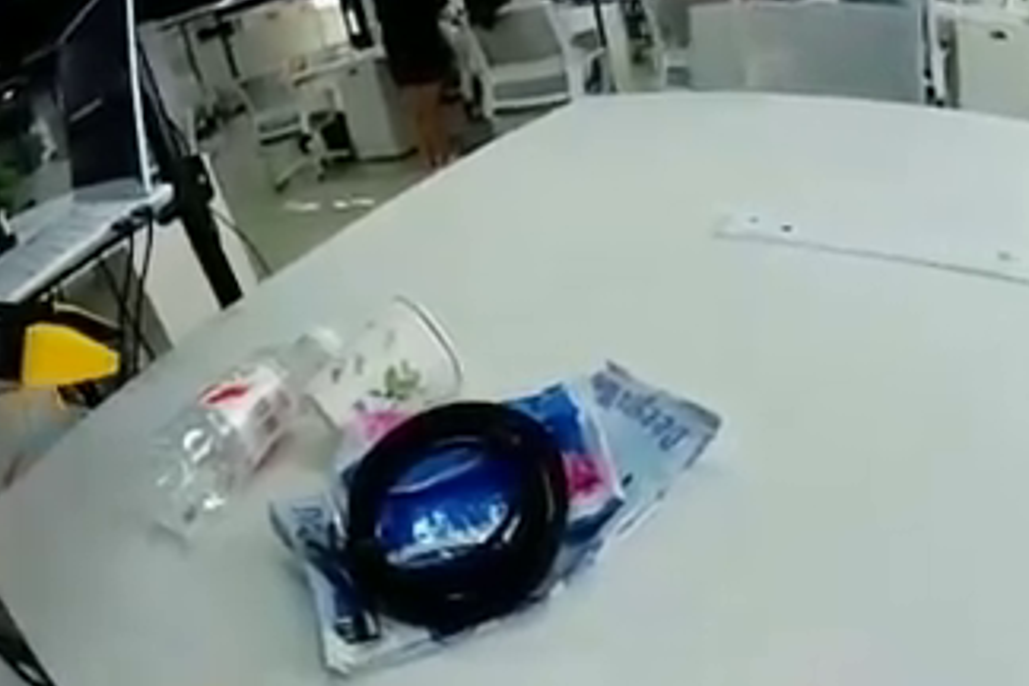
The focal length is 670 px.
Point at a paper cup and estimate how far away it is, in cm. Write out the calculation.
Pixel: (395, 366)
Opposite edges: (334, 428), (443, 330)
Apparent size = √((443 - 334)² + (428 - 330)²) = 147 px
Real size ≈ 8.4 cm
Distance from the camera = focal length · real size / apparent size = 670 · 8.4 / 147 = 38.3 cm
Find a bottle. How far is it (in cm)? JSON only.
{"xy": [220, 439], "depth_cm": 38.3}
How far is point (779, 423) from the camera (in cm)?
34.0
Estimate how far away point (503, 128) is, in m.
2.875
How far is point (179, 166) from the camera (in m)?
0.675
